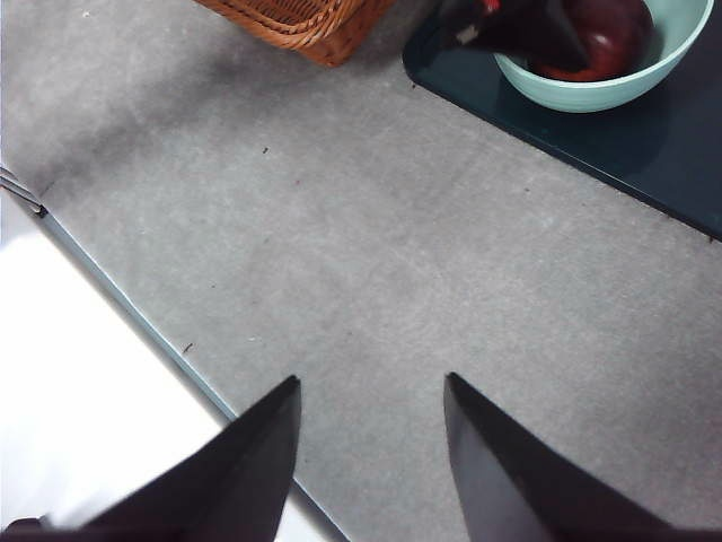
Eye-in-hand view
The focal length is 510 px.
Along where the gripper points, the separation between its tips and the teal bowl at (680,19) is 21.2 cm.
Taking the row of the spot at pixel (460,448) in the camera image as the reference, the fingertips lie above it.
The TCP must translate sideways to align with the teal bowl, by 17.4 cm right.
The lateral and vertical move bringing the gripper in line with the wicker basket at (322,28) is 3.2 cm left and 9.8 cm up.
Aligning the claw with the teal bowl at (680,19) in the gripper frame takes 17.4 cm right and 10.0 cm up.
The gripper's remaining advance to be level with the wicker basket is 26.5 cm.
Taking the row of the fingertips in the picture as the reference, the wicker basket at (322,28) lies above it.
